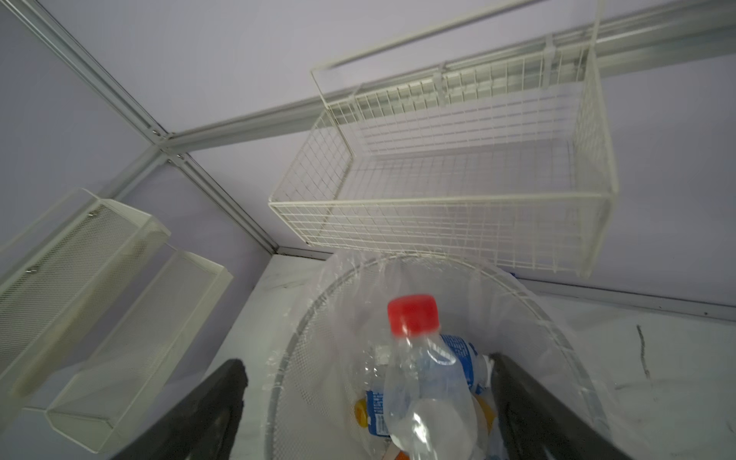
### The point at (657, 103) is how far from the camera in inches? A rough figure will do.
9 inches

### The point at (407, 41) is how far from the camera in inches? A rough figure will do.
10 inches

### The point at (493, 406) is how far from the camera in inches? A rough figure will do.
11 inches

